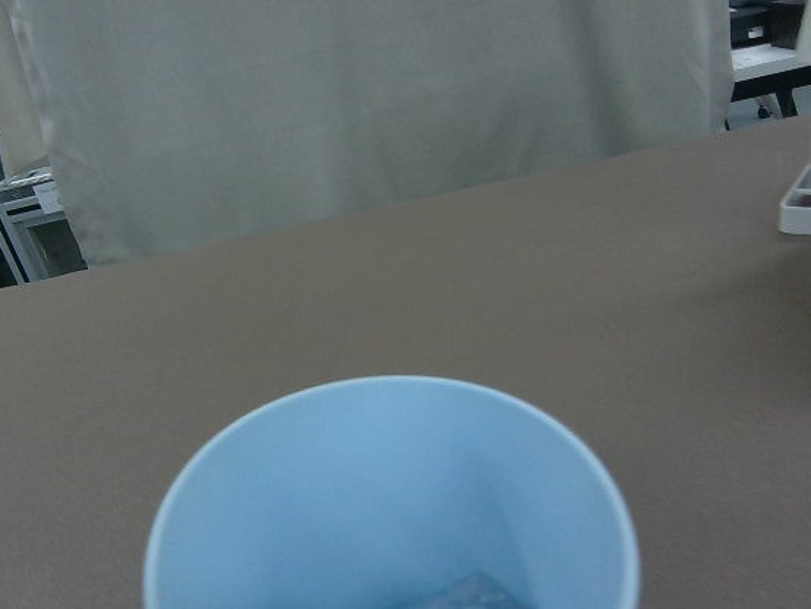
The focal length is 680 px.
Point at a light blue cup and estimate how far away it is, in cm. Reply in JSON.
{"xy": [353, 497], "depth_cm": 17.1}
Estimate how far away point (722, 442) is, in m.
0.219
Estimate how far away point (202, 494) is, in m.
0.147
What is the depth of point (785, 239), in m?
0.326
